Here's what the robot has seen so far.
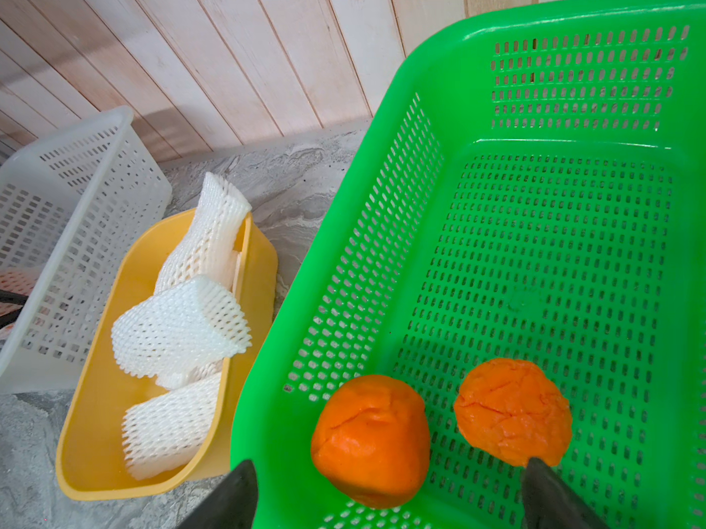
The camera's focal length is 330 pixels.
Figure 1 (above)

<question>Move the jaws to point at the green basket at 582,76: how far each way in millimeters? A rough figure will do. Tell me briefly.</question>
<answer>Just 145 mm to the right and 109 mm up.</answer>
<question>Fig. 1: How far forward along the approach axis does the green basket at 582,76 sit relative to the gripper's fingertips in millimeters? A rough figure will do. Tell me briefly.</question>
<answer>239 mm ahead.</answer>
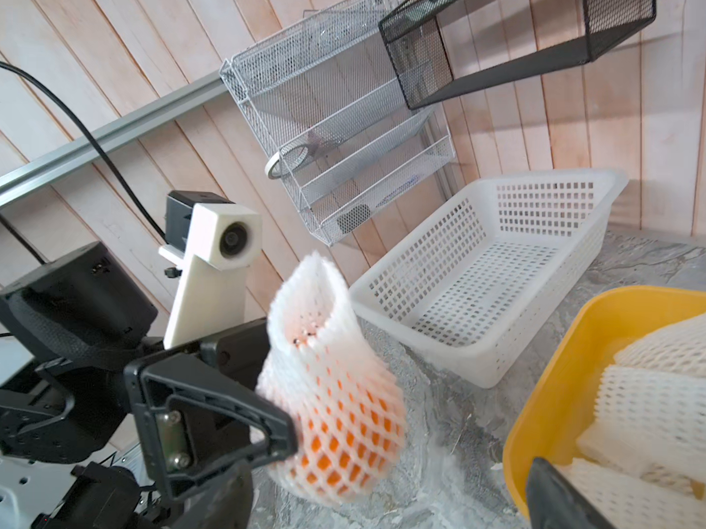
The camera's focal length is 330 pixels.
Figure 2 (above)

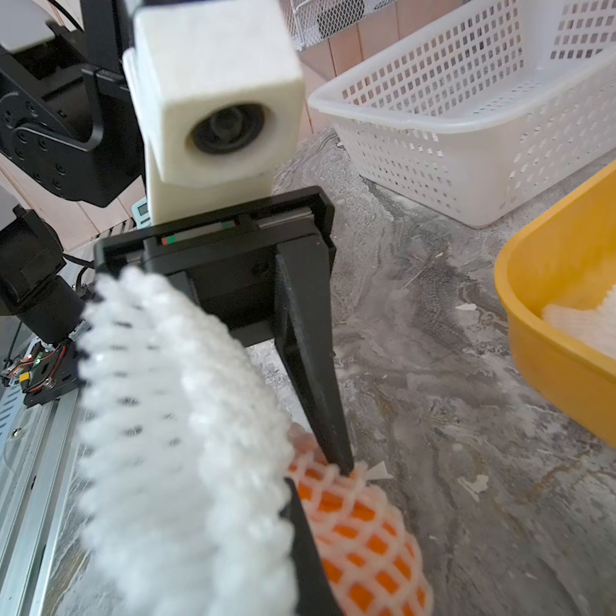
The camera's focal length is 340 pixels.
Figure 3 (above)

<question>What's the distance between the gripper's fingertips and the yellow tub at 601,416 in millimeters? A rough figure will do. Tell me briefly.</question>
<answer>Around 155 mm to the yellow tub at 601,416.</answer>
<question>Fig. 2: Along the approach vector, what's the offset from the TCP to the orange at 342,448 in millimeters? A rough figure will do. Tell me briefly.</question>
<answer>Around 39 mm forward.</answer>
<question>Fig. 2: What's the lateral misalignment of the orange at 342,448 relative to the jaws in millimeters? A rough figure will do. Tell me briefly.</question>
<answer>Approximately 23 mm to the left.</answer>
